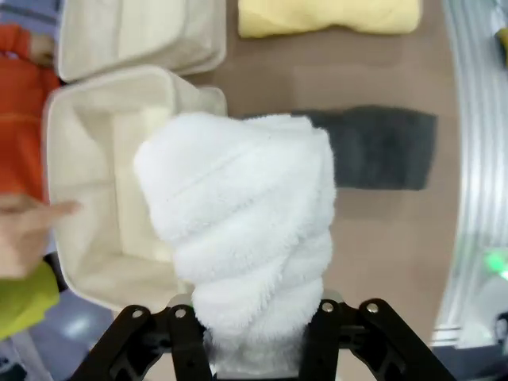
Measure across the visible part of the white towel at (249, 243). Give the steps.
Physical size ≈ 5.9 cm
Edges: (171, 243), (331, 245)
Size in pixels = √((331 - 171)² + (245 - 243)²) = 160 px
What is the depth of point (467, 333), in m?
0.458
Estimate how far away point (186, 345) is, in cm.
8.5
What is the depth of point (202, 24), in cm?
30.0
